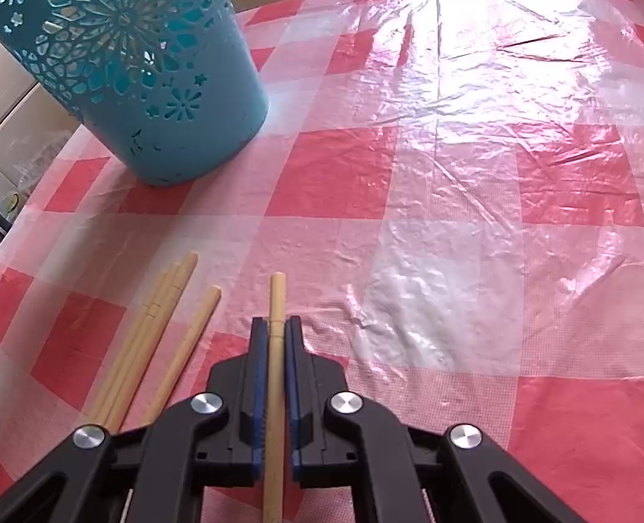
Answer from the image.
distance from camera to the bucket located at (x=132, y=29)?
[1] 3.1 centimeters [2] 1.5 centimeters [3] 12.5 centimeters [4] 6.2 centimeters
[3] 12.5 centimeters
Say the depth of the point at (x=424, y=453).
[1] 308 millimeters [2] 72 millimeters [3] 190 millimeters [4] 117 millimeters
[2] 72 millimeters
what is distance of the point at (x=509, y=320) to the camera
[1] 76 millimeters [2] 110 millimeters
[2] 110 millimeters
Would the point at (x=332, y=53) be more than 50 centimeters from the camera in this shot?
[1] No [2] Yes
[1] No
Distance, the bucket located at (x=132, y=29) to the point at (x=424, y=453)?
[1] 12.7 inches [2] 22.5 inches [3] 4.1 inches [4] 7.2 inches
[4] 7.2 inches
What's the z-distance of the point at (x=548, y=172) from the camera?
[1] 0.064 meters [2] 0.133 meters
[2] 0.133 meters
